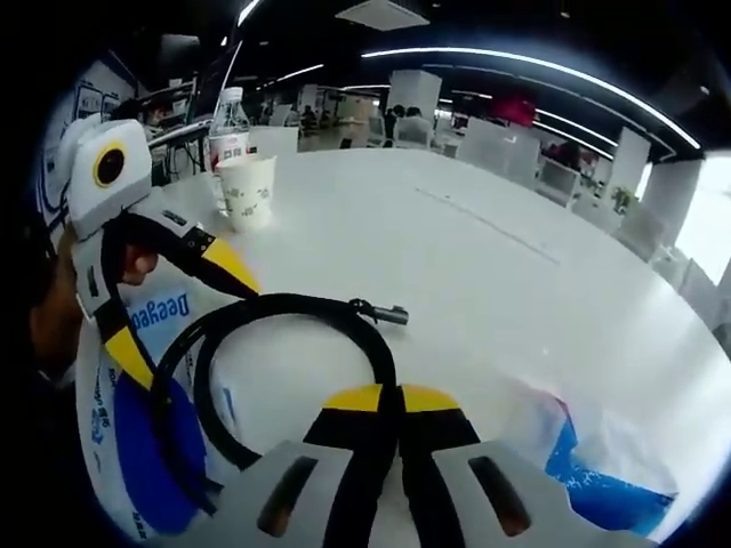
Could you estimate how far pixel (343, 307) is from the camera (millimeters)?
161 mm, roughly.
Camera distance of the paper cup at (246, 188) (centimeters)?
The depth is 20.7 cm.
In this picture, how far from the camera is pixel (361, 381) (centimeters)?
Roughly 13.4 cm from the viewpoint.
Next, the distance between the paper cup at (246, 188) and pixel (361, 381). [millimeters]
Somewhere around 215 mm.
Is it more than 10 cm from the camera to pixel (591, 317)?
yes
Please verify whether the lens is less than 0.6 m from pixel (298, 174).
yes
